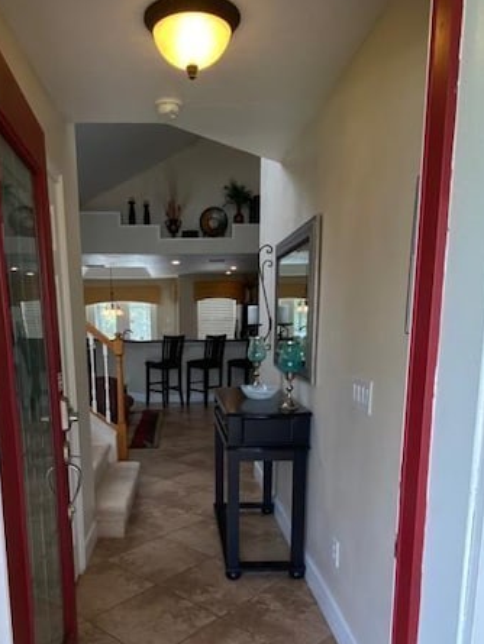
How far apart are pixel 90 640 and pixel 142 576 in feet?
1.99

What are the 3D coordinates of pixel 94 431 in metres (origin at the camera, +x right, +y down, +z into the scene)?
(-1.32, 1.01, 4.45)

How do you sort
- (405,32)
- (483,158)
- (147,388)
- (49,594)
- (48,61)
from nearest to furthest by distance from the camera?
(483,158), (49,594), (405,32), (48,61), (147,388)

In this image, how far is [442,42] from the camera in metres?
1.04

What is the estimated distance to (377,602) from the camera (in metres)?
1.73

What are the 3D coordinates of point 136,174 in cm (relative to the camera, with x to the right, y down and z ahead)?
(-158, -204, 808)

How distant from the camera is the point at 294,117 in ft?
9.59

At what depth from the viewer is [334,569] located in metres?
2.25

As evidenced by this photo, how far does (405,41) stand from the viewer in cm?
180

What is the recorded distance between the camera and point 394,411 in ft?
5.57

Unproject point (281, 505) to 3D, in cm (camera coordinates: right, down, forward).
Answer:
(27, 125, 335)

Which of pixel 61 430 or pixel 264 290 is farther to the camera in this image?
pixel 264 290

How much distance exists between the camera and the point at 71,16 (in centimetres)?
188

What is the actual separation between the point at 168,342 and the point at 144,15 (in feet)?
22.0

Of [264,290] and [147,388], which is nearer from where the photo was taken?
[264,290]

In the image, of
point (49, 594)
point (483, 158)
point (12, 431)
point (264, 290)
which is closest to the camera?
point (483, 158)

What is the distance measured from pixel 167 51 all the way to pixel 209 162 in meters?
7.31

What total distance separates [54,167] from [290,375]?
1588mm

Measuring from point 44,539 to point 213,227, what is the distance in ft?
23.2

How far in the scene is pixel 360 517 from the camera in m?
1.96

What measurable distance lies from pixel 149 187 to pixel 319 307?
22.1 ft

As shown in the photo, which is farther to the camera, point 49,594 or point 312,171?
point 312,171

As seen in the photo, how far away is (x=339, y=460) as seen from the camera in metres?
2.25
